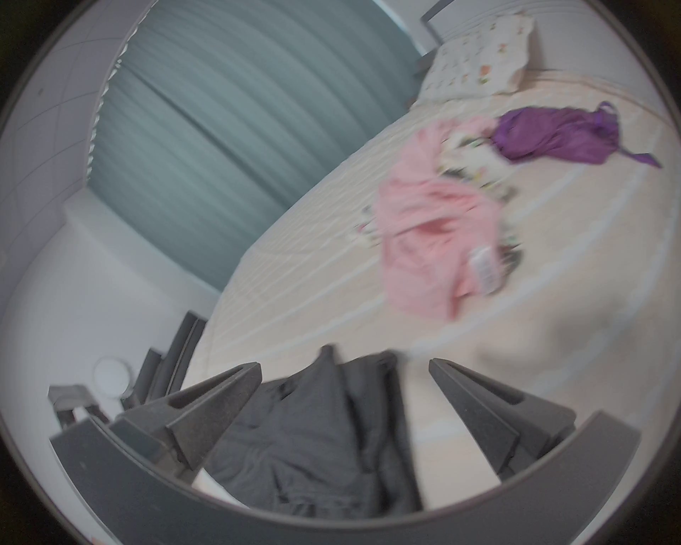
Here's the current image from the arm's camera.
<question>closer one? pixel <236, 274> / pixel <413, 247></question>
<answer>pixel <413, 247></answer>
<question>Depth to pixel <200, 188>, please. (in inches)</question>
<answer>around 53.1 inches</answer>
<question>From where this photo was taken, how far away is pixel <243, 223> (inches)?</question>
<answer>around 64.3 inches</answer>
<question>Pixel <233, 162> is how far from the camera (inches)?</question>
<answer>around 48.6 inches</answer>
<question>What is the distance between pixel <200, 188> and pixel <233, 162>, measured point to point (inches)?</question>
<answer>around 17.6 inches</answer>
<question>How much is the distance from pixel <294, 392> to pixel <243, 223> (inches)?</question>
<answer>around 70.3 inches</answer>
